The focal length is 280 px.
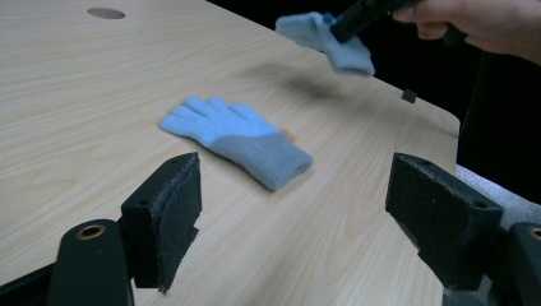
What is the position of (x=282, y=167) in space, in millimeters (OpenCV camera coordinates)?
(9, 11, 218)

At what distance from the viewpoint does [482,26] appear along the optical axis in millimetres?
274

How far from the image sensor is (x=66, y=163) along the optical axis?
0.623 ft

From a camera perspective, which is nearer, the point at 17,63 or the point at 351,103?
the point at 17,63

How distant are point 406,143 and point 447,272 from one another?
0.939 ft

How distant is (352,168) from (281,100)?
125 mm

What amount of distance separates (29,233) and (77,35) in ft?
0.937

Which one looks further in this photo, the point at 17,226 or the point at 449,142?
the point at 449,142

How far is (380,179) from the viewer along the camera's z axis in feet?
0.869

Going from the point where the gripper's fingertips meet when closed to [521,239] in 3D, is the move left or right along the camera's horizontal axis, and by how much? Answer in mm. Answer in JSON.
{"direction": "right", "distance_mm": 45}

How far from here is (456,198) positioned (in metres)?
0.070

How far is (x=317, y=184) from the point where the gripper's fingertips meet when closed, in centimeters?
12.9

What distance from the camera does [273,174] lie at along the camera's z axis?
0.692ft

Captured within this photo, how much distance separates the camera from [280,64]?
16.65 inches

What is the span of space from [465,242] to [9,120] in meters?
0.286

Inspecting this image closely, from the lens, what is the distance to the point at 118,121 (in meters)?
0.235

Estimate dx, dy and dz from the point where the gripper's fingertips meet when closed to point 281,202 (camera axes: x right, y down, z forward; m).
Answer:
(-0.001, 0.030, 0.099)

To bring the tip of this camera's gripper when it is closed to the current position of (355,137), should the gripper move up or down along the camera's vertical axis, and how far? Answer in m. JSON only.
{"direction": "up", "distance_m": 0.026}

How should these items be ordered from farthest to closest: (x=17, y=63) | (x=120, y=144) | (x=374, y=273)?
(x=17, y=63) → (x=120, y=144) → (x=374, y=273)

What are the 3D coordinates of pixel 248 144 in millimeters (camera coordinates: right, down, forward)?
(-19, -7, 228)

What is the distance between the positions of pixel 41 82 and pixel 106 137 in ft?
0.326

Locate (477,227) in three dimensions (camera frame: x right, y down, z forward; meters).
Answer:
(0.050, 0.018, 0.067)

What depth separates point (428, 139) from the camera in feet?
1.155

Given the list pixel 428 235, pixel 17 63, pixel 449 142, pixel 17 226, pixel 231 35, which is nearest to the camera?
pixel 428 235

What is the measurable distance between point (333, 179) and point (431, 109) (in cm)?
28.8

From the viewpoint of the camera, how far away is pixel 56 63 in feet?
0.916

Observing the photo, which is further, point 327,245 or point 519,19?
point 519,19
